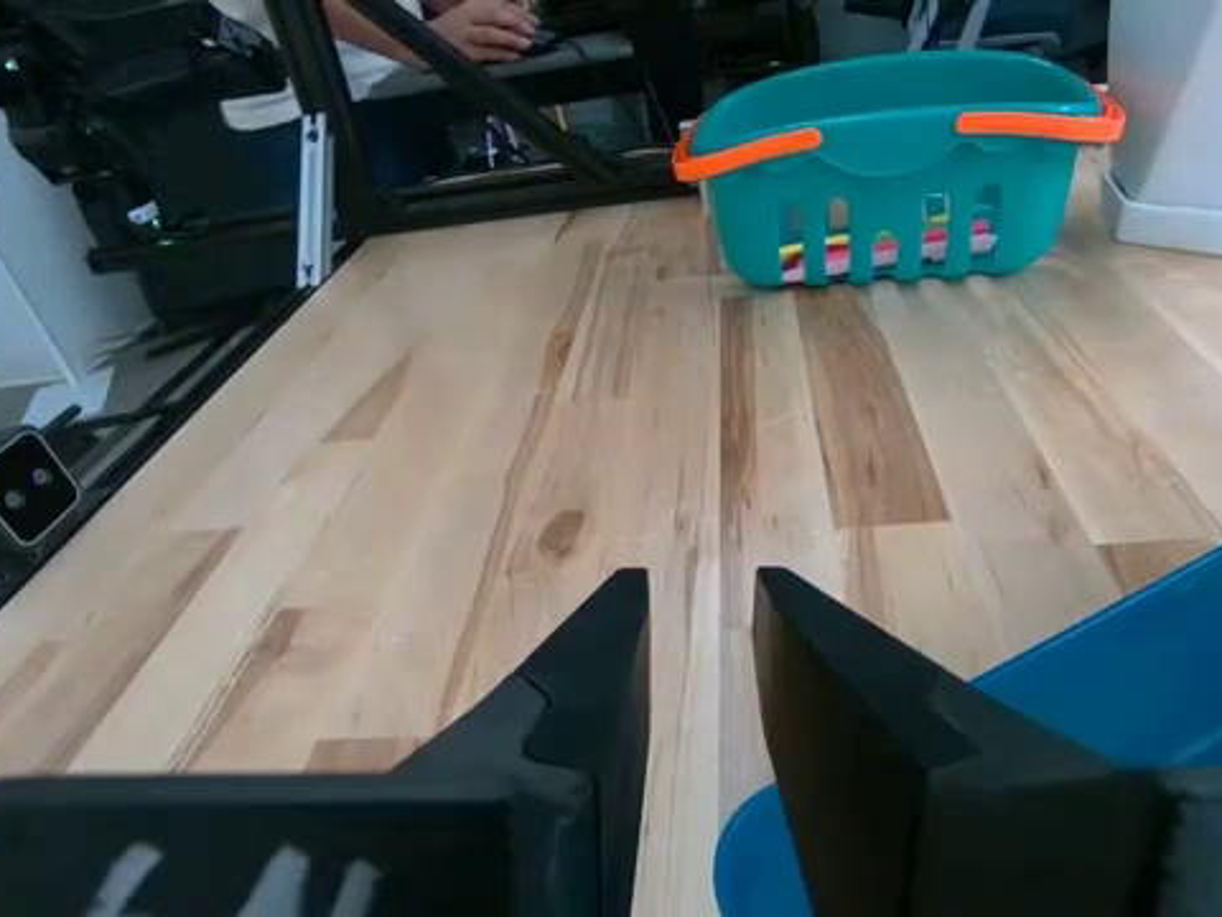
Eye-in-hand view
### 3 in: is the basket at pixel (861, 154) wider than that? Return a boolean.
true

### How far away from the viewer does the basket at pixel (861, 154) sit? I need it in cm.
44.0

